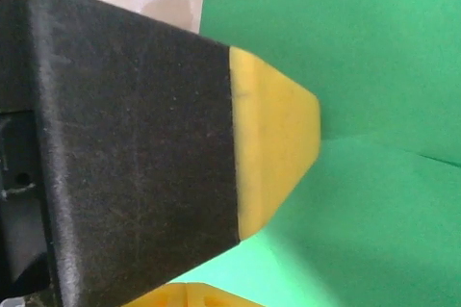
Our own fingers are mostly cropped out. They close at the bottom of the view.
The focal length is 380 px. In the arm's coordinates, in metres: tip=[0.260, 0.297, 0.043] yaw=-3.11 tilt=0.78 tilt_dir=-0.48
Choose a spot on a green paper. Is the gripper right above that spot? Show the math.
Green paper: at (374, 253)
Where the gripper would land: (258, 260)
Gap right in the picture: about 0.033 m
Gap up in the picture: about 0.010 m
Picture right, in the arm's axes = (cos(yaw), sin(yaw)) = (cos(-3.11), sin(-3.11)) = (-1.000, -0.032)
Picture up, in the arm's axes = (-sin(yaw), cos(yaw)) = (0.032, -1.000)
Move = gap right * picture right + gap up * picture up = 0.033 * (-1.000, -0.032) + 0.010 * (0.032, -1.000) = (-0.033, -0.011) m
Goal = tip + move = (0.260, 0.297) + (-0.033, -0.011) = (0.227, 0.286) m
Distance to move = sqrt((-0.033)^2 + (-0.011)^2) = 0.035 m
Lined up (within 0.02 m)? 0.035 >= 0.02, so no
